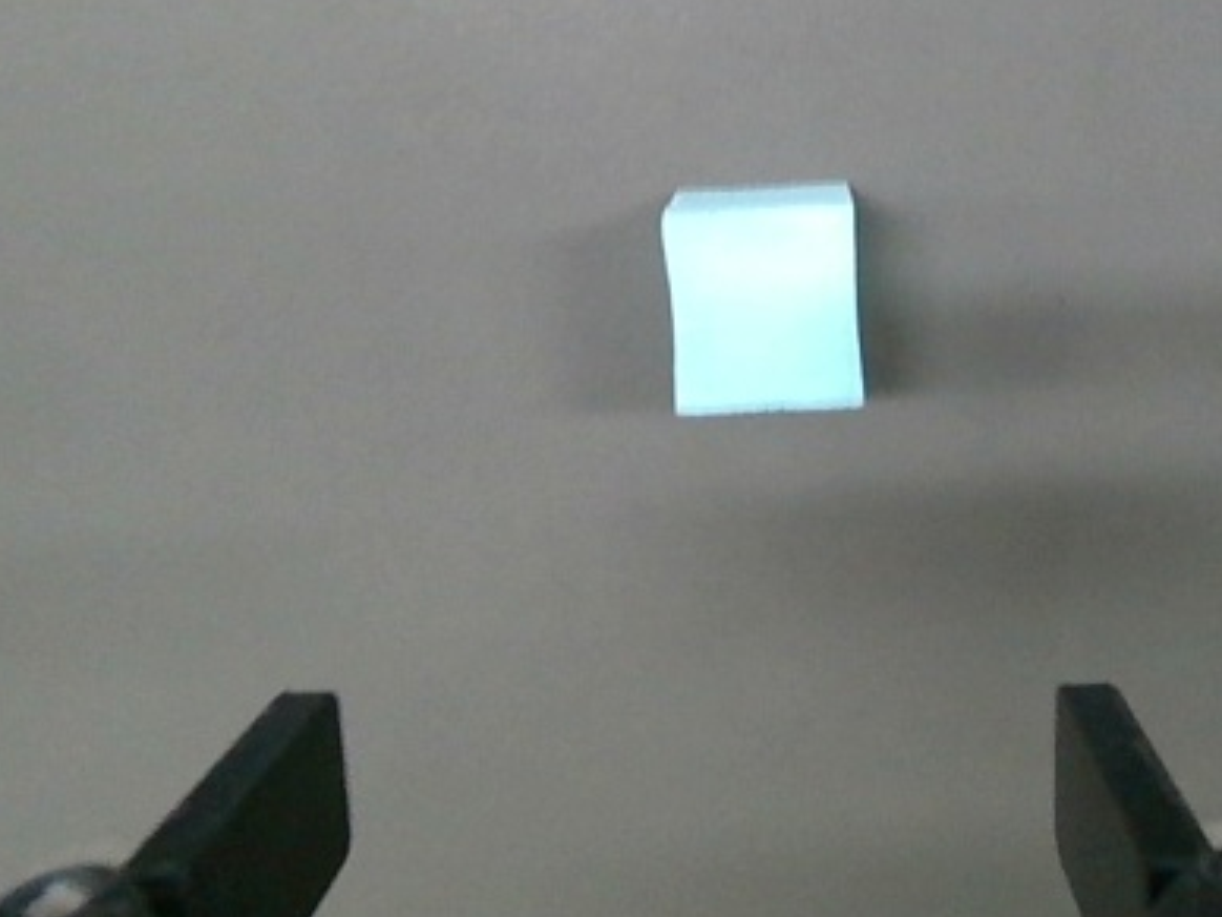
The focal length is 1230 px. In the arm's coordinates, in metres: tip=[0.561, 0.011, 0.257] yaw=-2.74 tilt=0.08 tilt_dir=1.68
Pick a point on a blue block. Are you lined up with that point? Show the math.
Blue block: at (760, 259)
Where the gripper would land: (762, 402)
Error right in the picture ≈ 0.001 m
Error up in the picture ≈ 0.042 m
Picture right, in the arm's axes = (cos(yaw), sin(yaw)) = (cos(-2.74), sin(-2.74)) = (-0.920, -0.391)
Picture up, in the arm's axes = (-sin(yaw), cos(yaw)) = (0.391, -0.920)
Move = error right * picture right + error up * picture up = 0.001 * (-0.920, -0.391) + 0.042 * (0.391, -0.920) = (0.016, -0.039) m
Target = tip + move = (0.561, 0.011) + (0.016, -0.039) = (0.577, -0.028) m
Length of the move = sqrt(0.016^2 + (-0.039)^2) = 0.042 m
Lined up (within 0.02 m)? 0.042 >= 0.02, so no
